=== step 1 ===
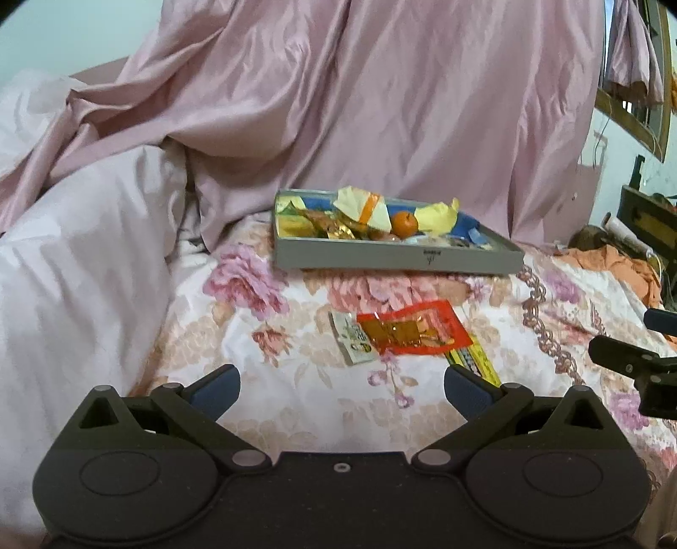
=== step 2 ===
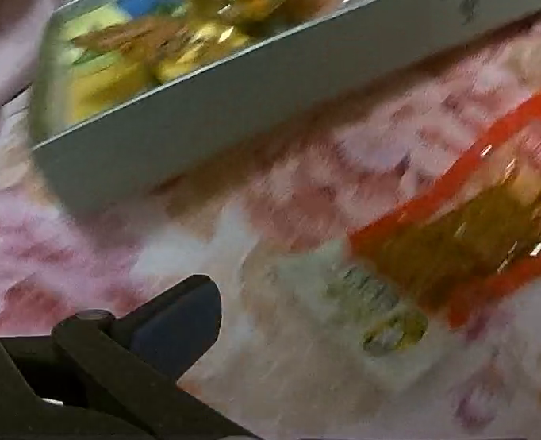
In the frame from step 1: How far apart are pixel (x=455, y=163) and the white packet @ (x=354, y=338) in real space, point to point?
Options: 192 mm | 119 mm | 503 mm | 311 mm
503 mm
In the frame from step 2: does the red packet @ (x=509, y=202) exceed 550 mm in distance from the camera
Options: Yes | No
No
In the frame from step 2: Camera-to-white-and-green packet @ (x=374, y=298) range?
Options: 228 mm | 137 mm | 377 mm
228 mm
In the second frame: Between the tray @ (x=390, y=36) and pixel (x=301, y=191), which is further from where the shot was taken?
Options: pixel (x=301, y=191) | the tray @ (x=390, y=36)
pixel (x=301, y=191)
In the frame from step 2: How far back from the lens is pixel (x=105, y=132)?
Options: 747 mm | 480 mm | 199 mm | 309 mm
199 mm
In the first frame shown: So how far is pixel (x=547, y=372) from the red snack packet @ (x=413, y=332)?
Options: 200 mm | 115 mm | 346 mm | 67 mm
200 mm
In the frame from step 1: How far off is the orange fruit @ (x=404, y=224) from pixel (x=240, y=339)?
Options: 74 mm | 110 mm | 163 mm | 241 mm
241 mm
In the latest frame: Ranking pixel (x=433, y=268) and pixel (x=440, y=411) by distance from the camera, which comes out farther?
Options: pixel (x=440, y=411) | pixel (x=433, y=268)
pixel (x=433, y=268)
